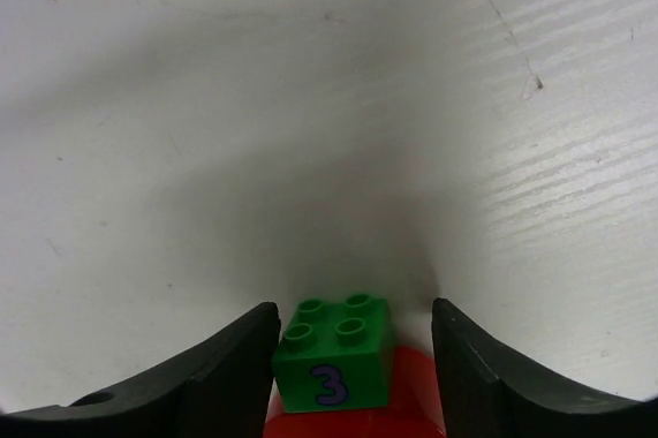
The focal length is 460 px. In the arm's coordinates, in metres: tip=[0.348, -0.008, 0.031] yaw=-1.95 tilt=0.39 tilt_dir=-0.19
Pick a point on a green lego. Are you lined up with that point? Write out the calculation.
Green lego: pixel (334, 357)
Spot straight below the gripper: (355, 309)
Offset right in the picture ~ -0.003 m
Offset up in the picture ~ 0.002 m
Picture right, in the arm's axes = (cos(yaw), sin(yaw)) = (cos(-1.95), sin(-1.95)) = (-0.370, -0.929)
Picture up, in the arm's axes = (-sin(yaw), cos(yaw)) = (0.929, -0.370)
Move = offset right * picture right + offset up * picture up = -0.003 * (-0.370, -0.929) + 0.002 * (0.929, -0.370) = (0.003, 0.002) m
Goal = tip + move = (0.348, -0.008) + (0.003, 0.002) = (0.351, -0.006) m
Length of the move = sqrt(0.003**2 + 0.002**2) = 0.004 m
Lined up (within 0.02 m)? 0.004 < 0.02, so yes
